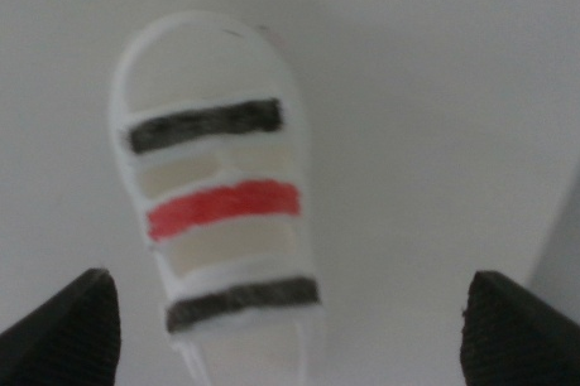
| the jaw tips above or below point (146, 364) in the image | above |
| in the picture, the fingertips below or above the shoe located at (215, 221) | below |
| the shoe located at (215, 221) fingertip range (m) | 0.038 |
